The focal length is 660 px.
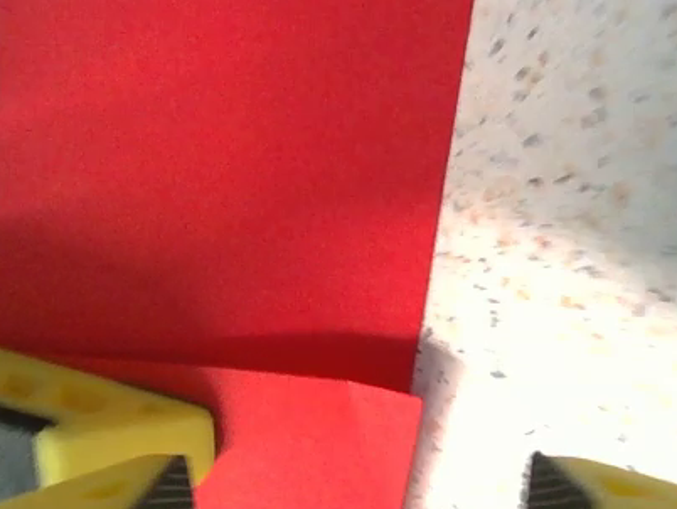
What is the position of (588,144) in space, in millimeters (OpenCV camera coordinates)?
(48, -21, 125)

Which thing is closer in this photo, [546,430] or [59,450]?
[59,450]

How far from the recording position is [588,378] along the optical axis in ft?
0.43

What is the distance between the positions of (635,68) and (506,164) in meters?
0.03

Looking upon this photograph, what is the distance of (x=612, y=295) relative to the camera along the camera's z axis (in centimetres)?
12.6

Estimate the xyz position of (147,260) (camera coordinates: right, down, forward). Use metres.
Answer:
(-0.040, 0.001, 0.141)

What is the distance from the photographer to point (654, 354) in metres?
0.12

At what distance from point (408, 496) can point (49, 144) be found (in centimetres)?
11.5

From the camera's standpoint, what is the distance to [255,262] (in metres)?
0.14

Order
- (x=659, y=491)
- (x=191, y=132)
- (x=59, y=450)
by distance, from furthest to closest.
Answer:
(x=191, y=132)
(x=59, y=450)
(x=659, y=491)

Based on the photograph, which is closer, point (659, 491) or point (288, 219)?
point (659, 491)

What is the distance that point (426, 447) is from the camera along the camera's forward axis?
0.16 meters

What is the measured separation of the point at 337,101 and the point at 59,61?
56mm

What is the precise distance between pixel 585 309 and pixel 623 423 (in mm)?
24

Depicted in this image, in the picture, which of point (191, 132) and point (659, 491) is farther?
point (191, 132)

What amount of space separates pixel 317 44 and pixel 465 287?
61 mm

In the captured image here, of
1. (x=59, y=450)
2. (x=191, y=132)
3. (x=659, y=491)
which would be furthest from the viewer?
(x=191, y=132)

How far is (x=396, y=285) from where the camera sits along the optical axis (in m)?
0.15

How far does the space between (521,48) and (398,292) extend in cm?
5.8

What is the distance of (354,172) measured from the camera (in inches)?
5.56

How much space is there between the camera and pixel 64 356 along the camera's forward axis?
0.14 metres

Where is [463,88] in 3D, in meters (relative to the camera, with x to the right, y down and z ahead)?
(0.027, -0.035, 0.138)

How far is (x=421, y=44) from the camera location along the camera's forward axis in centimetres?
13.5
